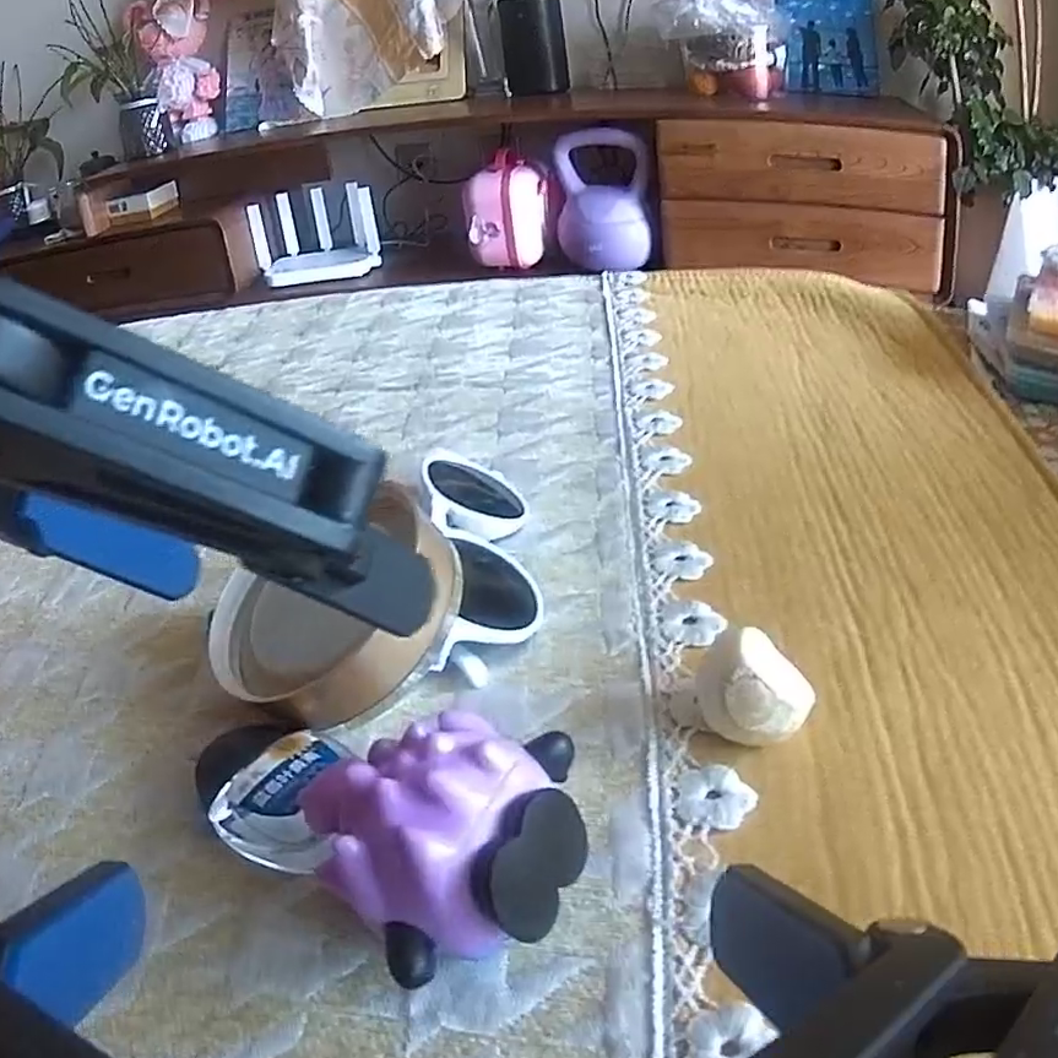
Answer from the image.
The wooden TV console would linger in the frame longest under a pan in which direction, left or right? right
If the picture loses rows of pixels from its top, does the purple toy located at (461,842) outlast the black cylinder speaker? yes
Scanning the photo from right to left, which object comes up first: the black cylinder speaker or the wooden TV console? the wooden TV console
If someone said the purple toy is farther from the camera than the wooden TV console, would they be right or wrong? wrong
